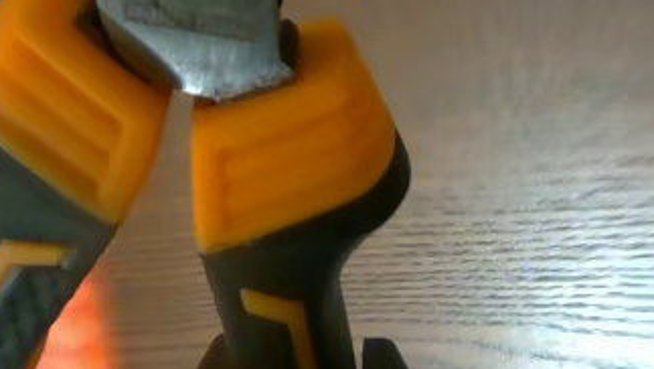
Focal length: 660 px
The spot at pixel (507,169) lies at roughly 16cm from the camera.
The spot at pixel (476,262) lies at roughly 17cm from the camera.
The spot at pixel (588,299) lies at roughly 18cm from the camera.
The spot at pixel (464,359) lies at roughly 19cm from the camera.
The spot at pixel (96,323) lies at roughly 17cm from the camera.
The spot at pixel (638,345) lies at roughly 18cm from the camera.
